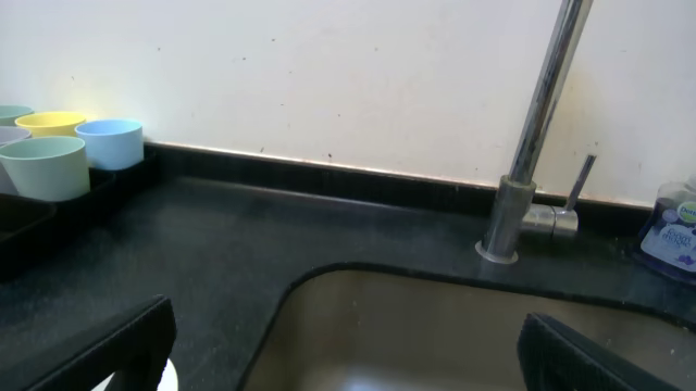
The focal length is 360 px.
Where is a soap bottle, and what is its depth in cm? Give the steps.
Location: (666, 250)
Opposite edges: (666, 184), (666, 274)
Apparent size = 274 - 184 = 90 px
Real size ≈ 9.6 cm
Distance from the camera = focal length × real size / apparent size = 360 × 9.6 / 90 = 38.4 cm
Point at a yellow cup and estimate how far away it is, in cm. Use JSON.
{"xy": [54, 123], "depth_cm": 45.0}
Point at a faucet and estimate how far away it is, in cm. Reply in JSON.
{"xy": [518, 216], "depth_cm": 35.3}
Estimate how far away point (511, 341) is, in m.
0.359
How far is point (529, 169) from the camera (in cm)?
34.4
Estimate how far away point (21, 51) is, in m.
0.462
